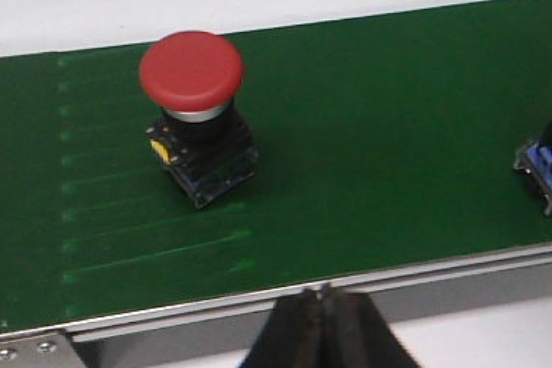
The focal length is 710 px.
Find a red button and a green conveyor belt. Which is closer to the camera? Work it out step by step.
Red button: at (192, 69), depth ~ 25.6 cm
Green conveyor belt: at (16, 204), depth ~ 31.3 cm
Comparison: 25.6 < 31.3
Closer: red button
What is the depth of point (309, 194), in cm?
32.3
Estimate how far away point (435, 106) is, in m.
0.353
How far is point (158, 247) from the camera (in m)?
0.305
